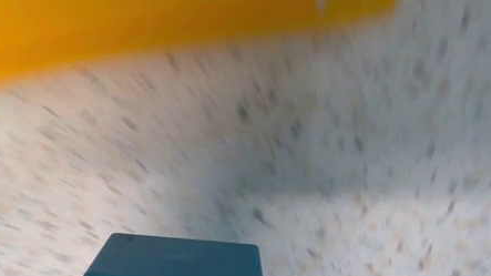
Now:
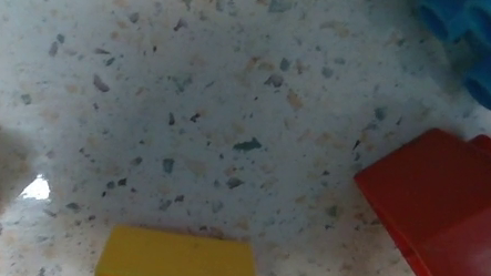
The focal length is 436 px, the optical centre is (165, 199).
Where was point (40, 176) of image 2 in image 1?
out of view
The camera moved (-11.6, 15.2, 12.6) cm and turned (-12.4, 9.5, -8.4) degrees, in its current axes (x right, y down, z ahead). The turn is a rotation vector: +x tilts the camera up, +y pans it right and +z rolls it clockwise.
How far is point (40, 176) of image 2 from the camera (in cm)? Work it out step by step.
Match in image 1: out of view, so can't triangulate
Depth by eye ~ 10.2 cm
